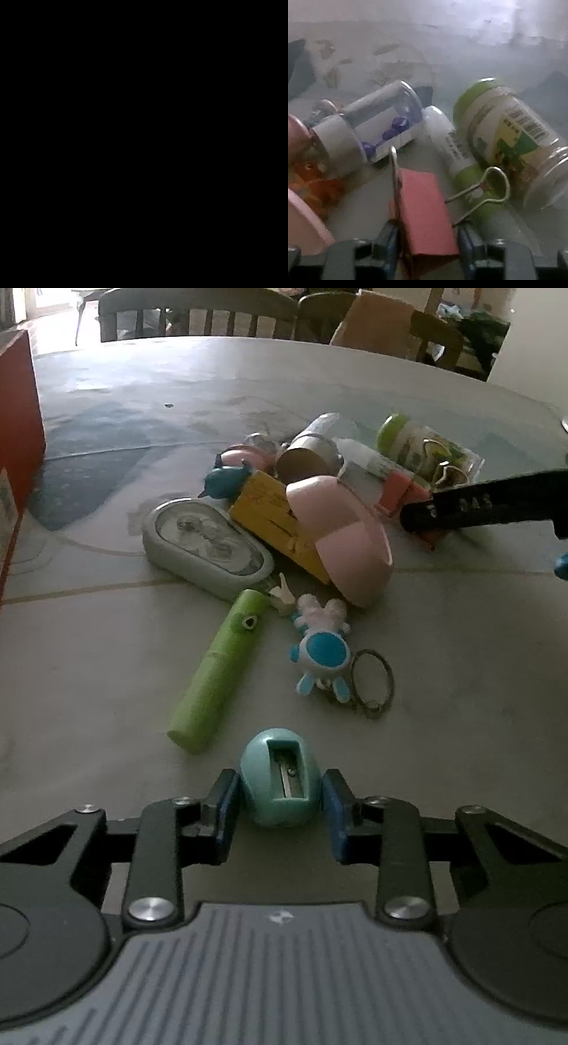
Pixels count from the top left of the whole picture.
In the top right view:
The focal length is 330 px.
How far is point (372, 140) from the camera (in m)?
0.204
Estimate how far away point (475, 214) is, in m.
0.177
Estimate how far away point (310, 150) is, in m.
0.213
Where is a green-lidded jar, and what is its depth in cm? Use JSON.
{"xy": [515, 136], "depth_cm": 17.4}
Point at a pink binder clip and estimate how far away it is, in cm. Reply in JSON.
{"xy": [425, 207], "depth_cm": 14.5}
